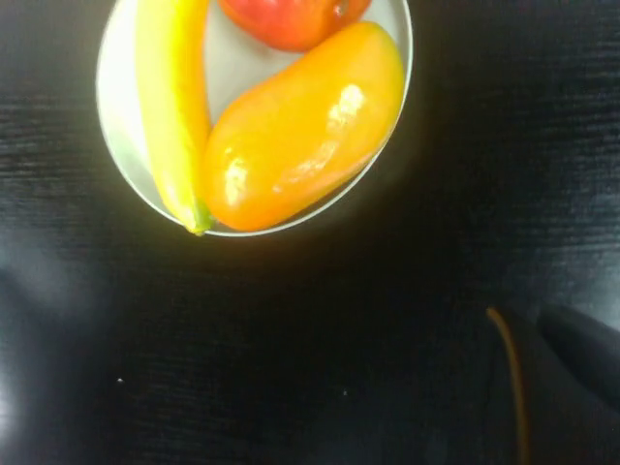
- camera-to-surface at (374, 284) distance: 315 millimetres
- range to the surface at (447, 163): 305 millimetres
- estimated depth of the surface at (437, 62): 308 millimetres
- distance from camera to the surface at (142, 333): 349 millimetres
